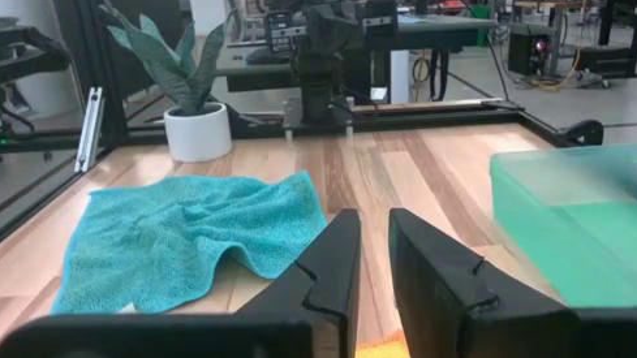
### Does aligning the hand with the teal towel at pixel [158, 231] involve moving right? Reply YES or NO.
NO

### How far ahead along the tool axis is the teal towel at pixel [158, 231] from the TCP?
Estimated 25.8 centimetres.

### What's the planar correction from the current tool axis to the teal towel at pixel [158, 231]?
It's 18.0 centimetres left and 16.1 centimetres down in the gripper's frame.

